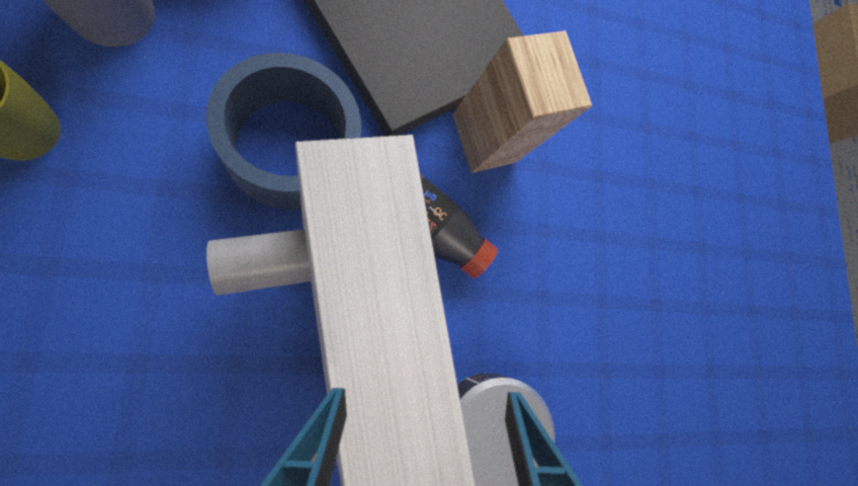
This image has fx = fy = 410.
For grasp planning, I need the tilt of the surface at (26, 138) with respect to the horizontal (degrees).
86 deg.
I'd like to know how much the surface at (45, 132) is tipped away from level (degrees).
84 deg.
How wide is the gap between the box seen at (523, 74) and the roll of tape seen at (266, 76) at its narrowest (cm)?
9 centimetres.
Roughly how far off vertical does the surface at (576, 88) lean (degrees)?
90 deg.
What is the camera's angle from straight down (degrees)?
18 deg.
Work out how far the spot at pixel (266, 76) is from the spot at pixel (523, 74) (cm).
17 centimetres.
